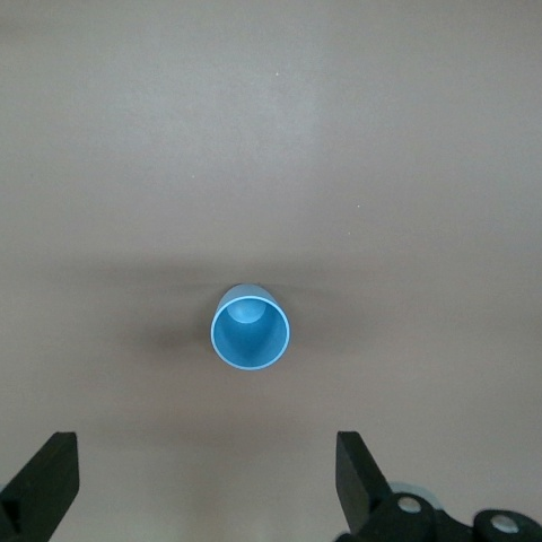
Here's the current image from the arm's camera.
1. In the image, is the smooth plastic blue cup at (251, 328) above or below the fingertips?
Above.
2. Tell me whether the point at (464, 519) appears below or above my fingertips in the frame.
Below.
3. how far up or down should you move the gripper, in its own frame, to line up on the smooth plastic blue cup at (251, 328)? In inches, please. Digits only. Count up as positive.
-1.3
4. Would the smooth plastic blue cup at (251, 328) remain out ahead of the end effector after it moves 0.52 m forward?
No.
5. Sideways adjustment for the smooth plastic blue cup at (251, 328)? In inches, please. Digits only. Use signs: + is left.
-1.1
